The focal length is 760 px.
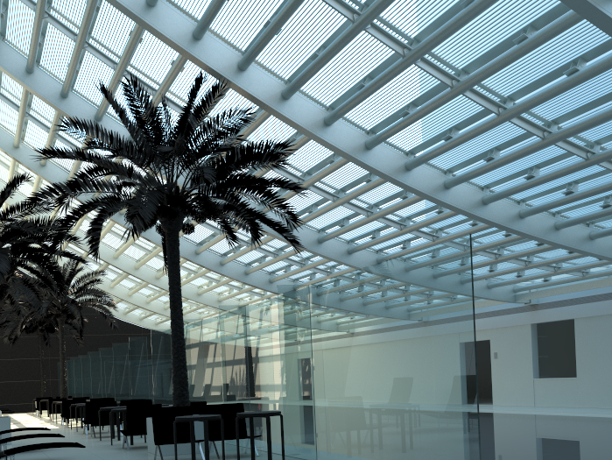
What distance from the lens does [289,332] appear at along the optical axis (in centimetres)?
1119

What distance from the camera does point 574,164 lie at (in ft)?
46.8

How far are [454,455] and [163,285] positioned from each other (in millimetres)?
25244

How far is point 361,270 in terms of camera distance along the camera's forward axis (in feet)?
32.8

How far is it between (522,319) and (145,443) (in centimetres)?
1397

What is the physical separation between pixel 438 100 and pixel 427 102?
310mm

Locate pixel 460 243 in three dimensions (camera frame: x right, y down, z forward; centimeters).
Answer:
(158, 15, 808)

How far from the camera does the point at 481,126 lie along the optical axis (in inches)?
542

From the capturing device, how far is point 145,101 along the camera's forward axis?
1361 cm

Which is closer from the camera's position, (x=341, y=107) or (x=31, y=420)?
(x=341, y=107)

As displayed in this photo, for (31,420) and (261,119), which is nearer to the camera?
(261,119)

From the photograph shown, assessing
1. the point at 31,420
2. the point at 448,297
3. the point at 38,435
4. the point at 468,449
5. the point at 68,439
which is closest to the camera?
the point at 468,449

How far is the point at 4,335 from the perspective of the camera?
37.0m

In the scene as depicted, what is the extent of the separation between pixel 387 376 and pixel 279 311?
8.03ft

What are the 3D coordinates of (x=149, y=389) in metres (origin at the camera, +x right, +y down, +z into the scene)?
(-4.48, 4.49, 21.28)

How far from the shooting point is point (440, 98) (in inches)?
527

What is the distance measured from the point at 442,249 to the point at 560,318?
16395 millimetres

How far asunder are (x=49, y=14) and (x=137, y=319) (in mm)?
28506

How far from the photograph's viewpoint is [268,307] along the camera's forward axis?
1293cm

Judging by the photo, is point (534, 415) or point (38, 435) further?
point (534, 415)

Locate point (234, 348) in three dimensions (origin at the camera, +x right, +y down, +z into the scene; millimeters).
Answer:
(-1299, 2122, 13746)

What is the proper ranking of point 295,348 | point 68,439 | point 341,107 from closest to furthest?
point 295,348 < point 341,107 < point 68,439

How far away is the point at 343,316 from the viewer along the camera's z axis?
34.1 ft
